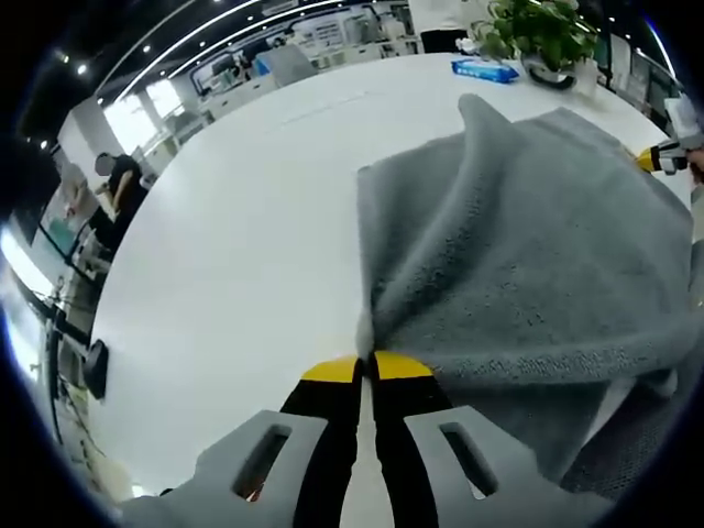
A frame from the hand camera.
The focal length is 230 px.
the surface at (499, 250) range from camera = 13.1 cm
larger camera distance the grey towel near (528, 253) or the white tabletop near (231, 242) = the white tabletop
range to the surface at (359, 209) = 18.5 cm
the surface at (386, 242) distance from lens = 15.7 cm
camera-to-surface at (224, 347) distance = 14.2 cm
